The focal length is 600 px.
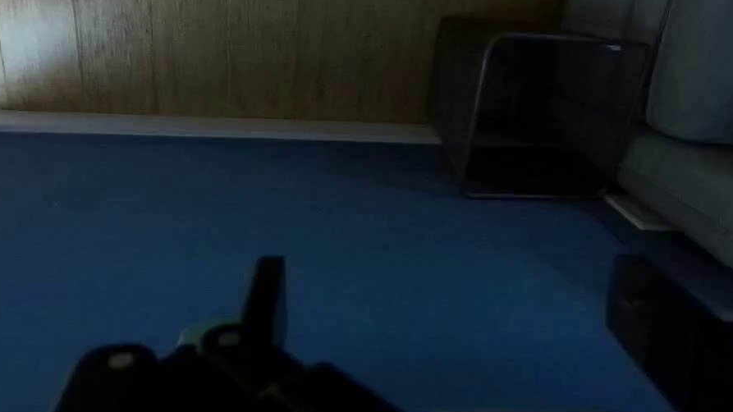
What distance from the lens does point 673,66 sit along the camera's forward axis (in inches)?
35.81

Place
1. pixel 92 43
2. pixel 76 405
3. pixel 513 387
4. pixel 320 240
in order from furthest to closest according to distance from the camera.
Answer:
pixel 92 43, pixel 320 240, pixel 513 387, pixel 76 405

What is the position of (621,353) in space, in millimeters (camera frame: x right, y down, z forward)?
(274, 159, 666)

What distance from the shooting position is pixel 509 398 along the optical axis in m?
0.582

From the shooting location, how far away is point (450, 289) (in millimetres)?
737

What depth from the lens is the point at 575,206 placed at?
3.234 feet

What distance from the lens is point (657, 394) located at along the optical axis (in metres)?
0.615

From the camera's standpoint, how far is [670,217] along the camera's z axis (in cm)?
91.8

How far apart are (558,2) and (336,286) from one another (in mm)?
799

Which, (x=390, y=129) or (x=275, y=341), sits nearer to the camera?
(x=275, y=341)

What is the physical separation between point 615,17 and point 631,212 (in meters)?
0.330

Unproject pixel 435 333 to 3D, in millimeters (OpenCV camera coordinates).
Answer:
(74, 139, 659)

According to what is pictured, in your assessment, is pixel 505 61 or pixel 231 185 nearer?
pixel 231 185

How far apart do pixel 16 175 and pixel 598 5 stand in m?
1.007

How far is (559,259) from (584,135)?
36.7 centimetres

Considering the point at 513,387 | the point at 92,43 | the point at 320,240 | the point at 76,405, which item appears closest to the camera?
the point at 76,405

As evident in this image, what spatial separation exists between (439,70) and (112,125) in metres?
0.622

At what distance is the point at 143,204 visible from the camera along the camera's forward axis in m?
0.853

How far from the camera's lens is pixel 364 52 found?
1177 mm

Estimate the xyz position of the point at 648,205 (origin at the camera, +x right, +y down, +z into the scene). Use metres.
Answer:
(0.439, 0.000, 0.966)

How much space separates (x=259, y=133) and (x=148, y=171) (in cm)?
25.2

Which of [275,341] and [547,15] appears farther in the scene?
[547,15]

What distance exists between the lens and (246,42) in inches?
44.29
